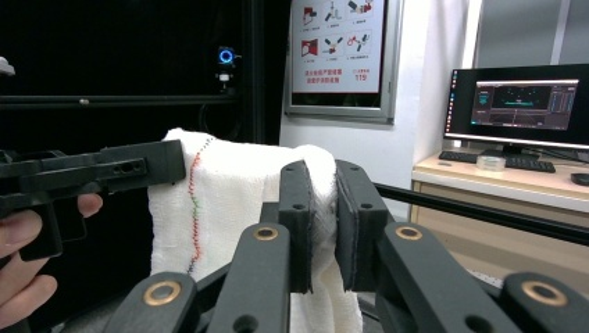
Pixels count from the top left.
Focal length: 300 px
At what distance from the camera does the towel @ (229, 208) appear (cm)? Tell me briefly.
The towel @ (229, 208) sits about 16.6 cm away.
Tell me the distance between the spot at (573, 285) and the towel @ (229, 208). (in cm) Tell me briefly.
About 141.7 cm, straight-line.
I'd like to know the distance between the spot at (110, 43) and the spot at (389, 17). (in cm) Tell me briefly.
I get 110.4 cm.
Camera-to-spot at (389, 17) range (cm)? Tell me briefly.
Roughly 126.3 cm from the viewpoint.
